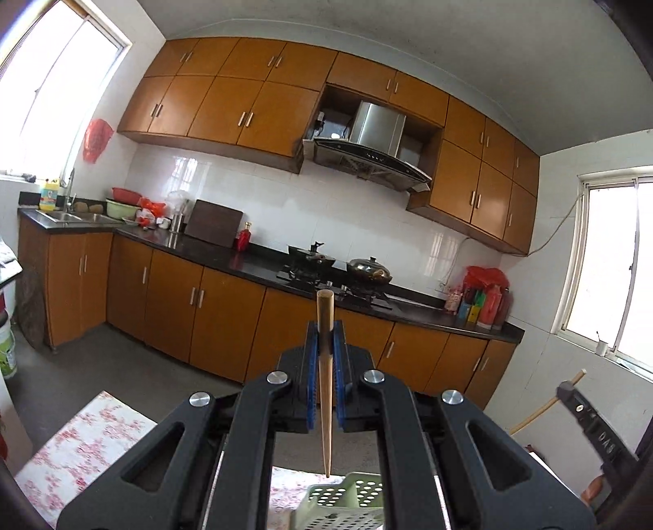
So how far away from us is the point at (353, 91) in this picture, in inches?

Maybe 56.0 in.

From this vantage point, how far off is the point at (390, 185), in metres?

1.814 m from the camera.

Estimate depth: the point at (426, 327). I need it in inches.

About 55.6 in from the camera.

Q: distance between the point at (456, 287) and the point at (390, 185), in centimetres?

It comes to 101.9 cm.

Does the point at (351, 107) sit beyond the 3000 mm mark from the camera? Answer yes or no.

no

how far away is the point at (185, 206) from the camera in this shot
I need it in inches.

Looks like 67.8 in.

